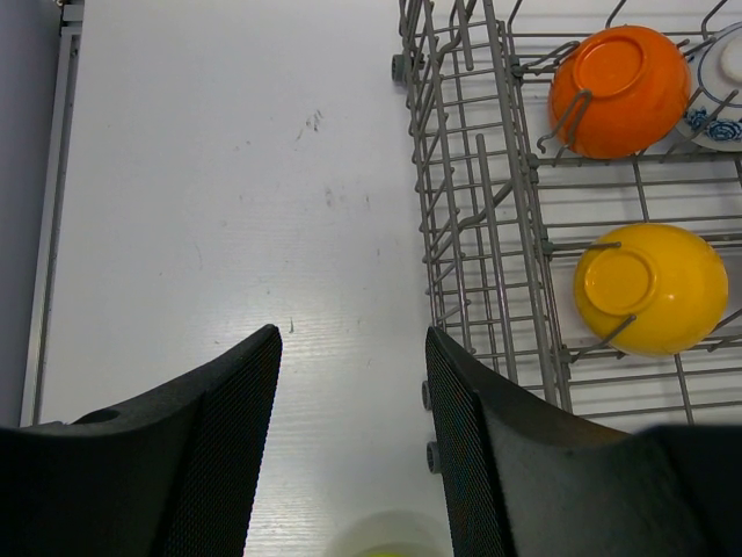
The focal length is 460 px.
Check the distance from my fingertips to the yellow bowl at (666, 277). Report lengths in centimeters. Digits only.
28.1
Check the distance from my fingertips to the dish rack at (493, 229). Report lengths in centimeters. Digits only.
13.1
